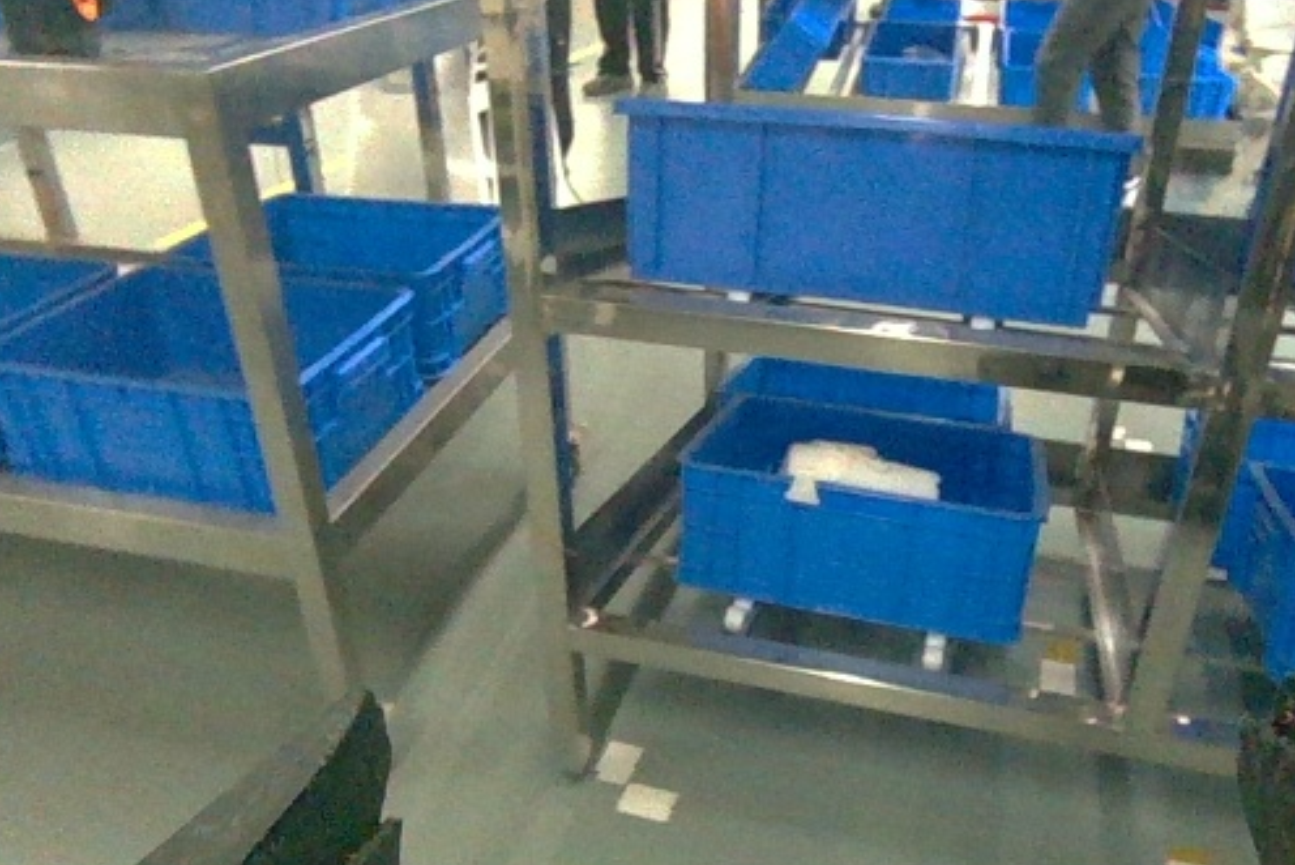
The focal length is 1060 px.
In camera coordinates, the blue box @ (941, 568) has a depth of 121.4 cm.
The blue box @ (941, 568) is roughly 40.5 cm across.
